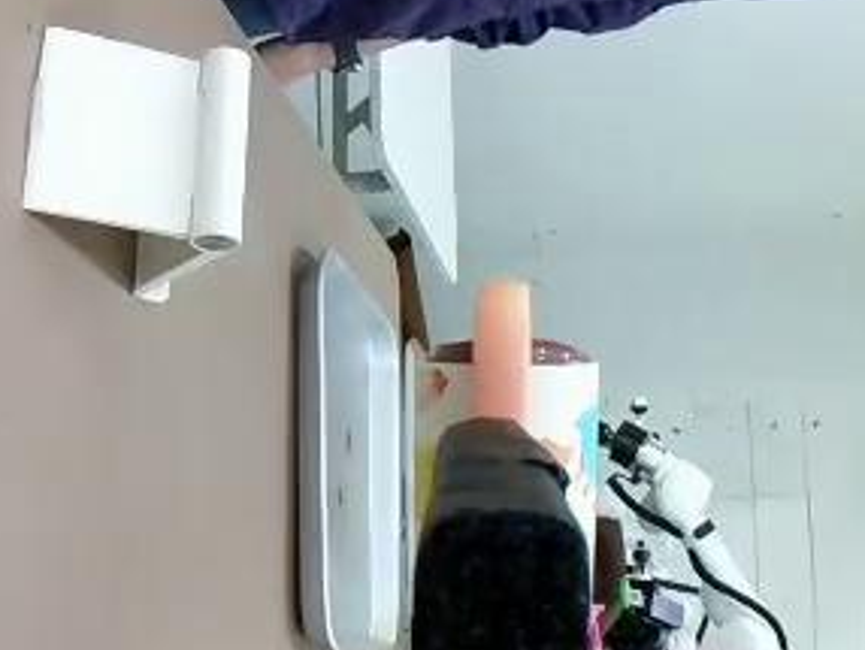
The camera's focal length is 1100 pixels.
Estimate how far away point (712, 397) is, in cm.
377.9
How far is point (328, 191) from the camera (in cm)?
97.3
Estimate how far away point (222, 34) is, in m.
0.743
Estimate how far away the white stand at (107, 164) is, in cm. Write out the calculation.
Physical size ≈ 10.7 cm
Edge pixels: (29, 156), (243, 178)
Apparent size = √((243 − 29)² + (178 − 156)²) = 215 px
Depth = focal length × physical size ÷ apparent size = 1100 × 10.7 ÷ 215 = 54.7 cm
